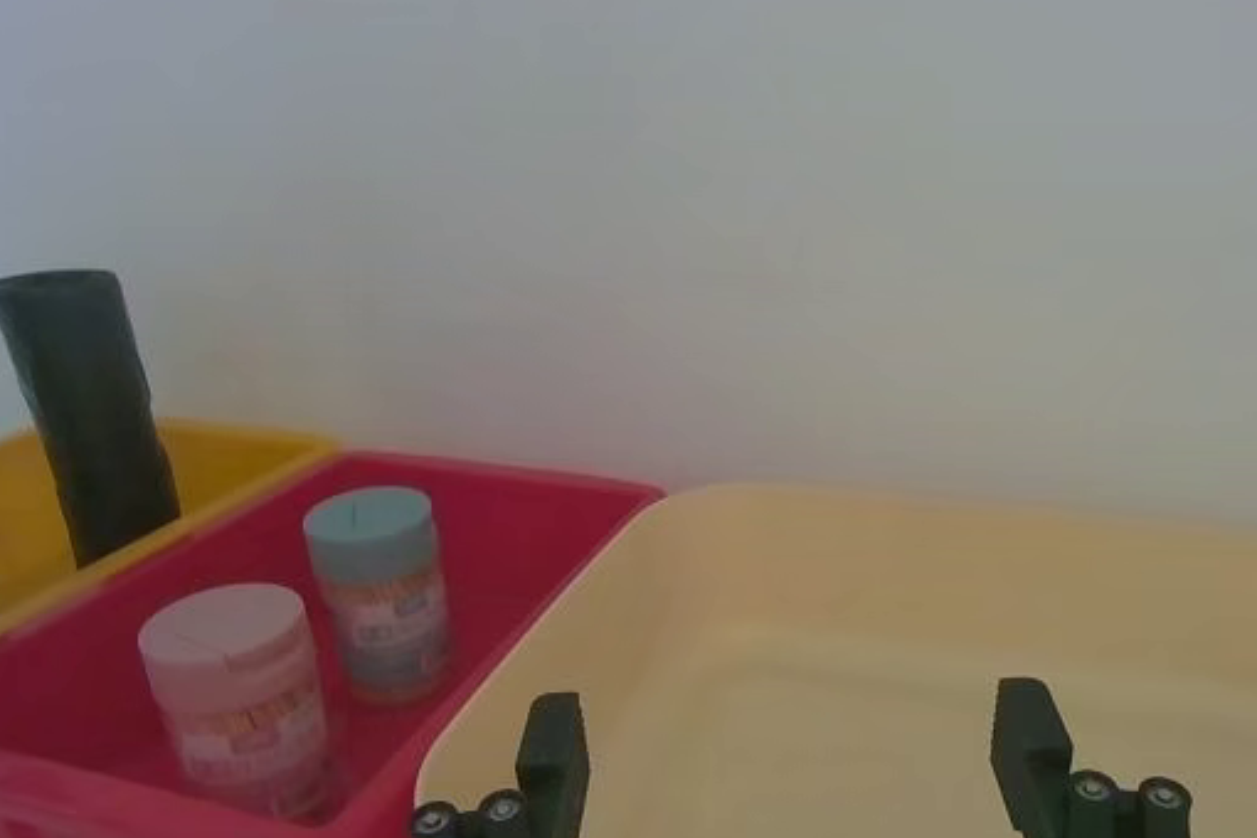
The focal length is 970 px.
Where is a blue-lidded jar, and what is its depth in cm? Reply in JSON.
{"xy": [370, 536], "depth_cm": 36.4}
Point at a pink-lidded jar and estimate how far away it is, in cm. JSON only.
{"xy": [230, 651], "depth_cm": 29.4}
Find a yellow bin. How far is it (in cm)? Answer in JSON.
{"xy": [223, 462], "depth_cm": 50.2}
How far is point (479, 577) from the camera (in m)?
0.474
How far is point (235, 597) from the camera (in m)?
0.320
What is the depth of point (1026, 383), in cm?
39.7
